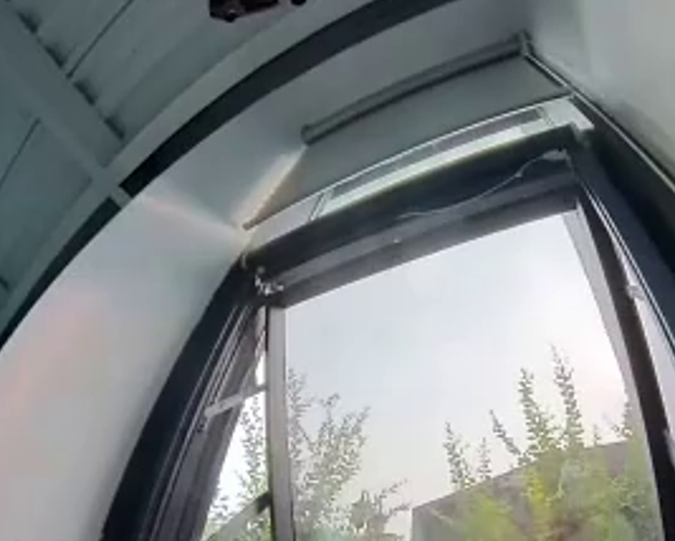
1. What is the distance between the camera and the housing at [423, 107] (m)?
1.055 meters.
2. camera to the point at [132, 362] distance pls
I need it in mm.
591 millimeters.
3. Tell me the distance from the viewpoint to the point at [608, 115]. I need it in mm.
514 millimeters.
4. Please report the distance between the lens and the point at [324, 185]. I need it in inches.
33.3 inches.
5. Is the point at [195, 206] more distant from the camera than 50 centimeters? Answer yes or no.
Yes.
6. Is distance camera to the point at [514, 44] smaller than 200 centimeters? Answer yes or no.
Yes.
